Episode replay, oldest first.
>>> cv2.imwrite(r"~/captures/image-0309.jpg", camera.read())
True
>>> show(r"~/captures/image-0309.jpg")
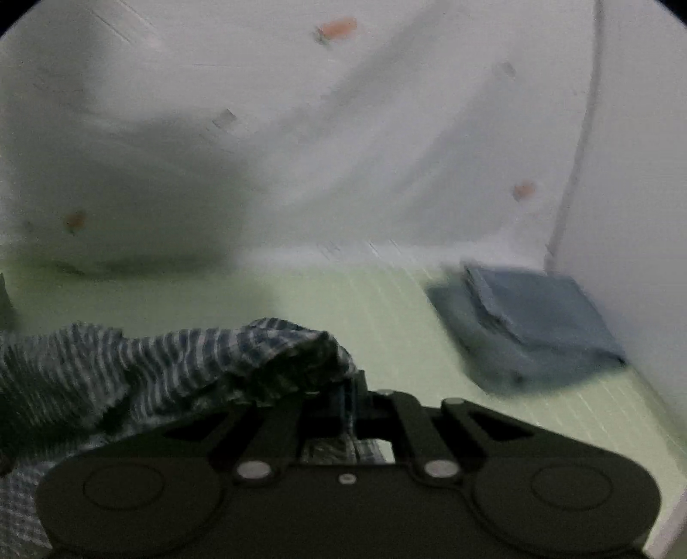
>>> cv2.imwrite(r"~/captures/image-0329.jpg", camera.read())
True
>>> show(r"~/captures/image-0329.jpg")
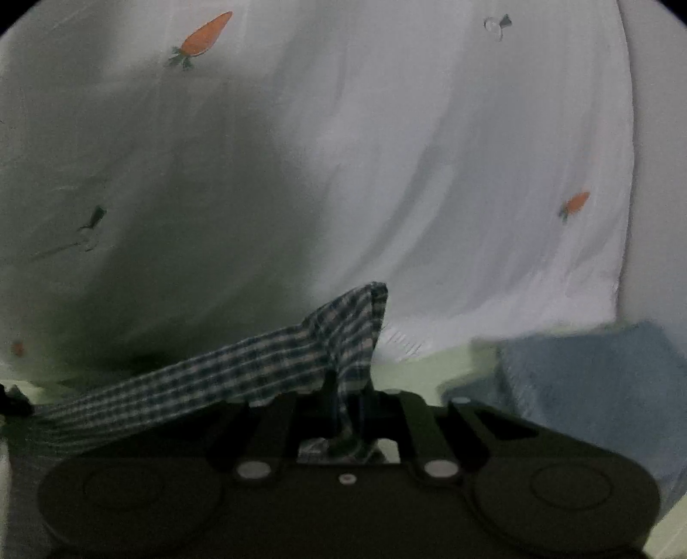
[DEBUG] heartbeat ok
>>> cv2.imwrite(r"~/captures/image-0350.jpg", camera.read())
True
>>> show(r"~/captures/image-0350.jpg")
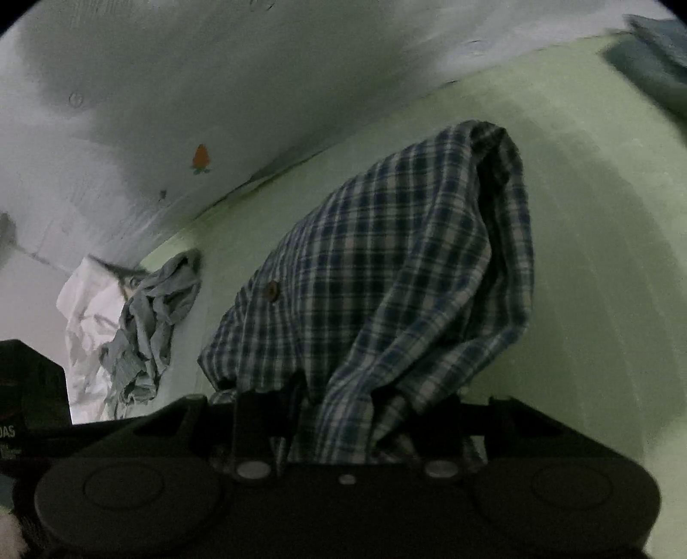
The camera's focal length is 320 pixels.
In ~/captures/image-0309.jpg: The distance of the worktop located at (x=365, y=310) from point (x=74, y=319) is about 45.9 centimeters.
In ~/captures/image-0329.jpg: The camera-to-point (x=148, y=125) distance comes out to 21.1 centimeters.
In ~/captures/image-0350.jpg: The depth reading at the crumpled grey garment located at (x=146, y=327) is 50.1 centimeters.
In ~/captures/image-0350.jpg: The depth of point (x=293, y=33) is 28.0 centimeters.
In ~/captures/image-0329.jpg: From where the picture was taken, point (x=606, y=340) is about 27.8 centimeters away.
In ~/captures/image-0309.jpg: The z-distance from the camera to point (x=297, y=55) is 32.3 centimeters.
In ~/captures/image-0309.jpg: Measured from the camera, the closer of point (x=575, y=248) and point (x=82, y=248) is point (x=82, y=248).
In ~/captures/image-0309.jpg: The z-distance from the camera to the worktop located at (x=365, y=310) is 47.5 centimeters.
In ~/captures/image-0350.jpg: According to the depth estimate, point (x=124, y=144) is 36.1 centimeters from the camera.
